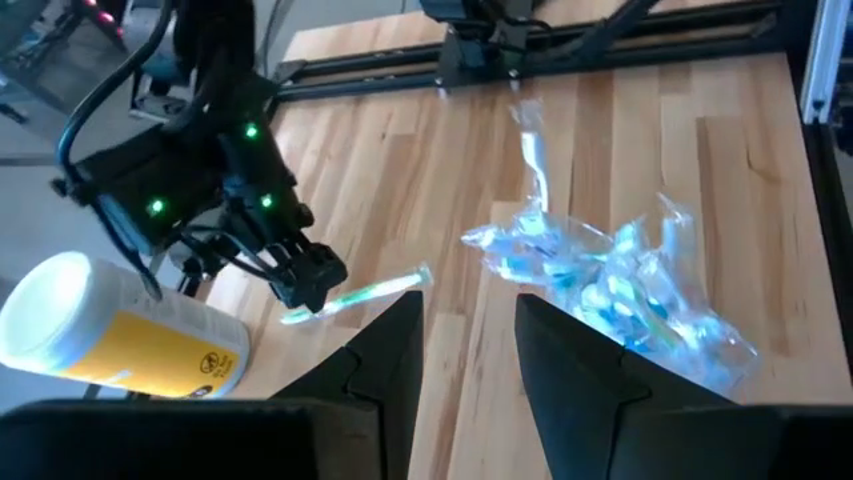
**How far left or right should I steer the arm to line up with the white lid at (40, 311)? Use a full sentence.**
The side offset from the fingertips to the white lid at (40, 311) works out to 347 mm to the left.

**From the camera, how far is the white lid at (40, 311)? Use a full sentence.**
The photo places the white lid at (40, 311) at a depth of 369 mm.

